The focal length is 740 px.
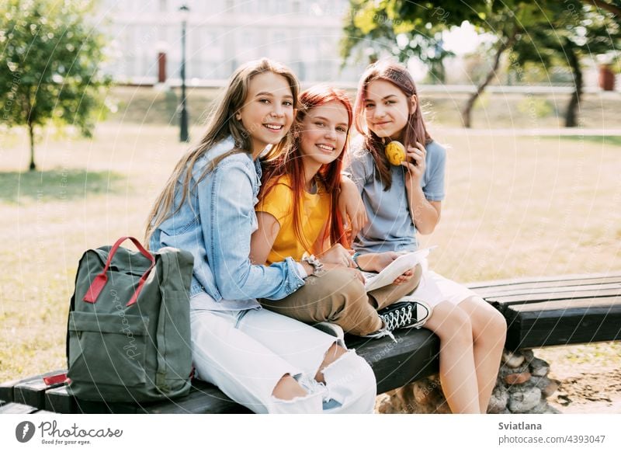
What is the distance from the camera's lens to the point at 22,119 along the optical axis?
36.9ft

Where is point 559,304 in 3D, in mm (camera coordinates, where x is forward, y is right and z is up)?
(2996, 1013, -321)

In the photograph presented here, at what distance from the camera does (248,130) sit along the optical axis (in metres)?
2.42

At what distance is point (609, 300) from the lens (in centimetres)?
310

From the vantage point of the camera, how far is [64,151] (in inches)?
558

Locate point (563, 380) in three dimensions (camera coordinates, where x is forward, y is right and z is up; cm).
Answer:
(342, 118, -72)

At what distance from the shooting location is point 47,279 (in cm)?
477

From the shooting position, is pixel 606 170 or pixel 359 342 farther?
pixel 606 170

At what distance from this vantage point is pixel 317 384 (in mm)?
2211

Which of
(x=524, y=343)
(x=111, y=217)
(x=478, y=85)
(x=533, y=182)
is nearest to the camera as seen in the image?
(x=524, y=343)

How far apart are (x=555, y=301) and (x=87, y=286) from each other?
1.91 m

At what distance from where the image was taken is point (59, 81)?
1212cm

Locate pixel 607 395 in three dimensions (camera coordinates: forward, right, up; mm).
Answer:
(3275, 1322, -755)

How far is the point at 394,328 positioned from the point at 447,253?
3252 millimetres

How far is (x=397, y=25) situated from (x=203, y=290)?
286 centimetres

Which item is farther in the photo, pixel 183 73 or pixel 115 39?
pixel 115 39

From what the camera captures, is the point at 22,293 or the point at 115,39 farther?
the point at 115,39

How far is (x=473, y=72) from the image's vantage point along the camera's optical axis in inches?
699

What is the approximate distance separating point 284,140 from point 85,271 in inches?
33.7

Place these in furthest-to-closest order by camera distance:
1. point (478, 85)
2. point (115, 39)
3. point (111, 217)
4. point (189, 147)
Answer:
point (478, 85) > point (115, 39) > point (111, 217) > point (189, 147)

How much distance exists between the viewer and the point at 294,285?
7.57 feet

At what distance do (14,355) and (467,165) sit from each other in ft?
28.2

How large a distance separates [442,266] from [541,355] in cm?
164
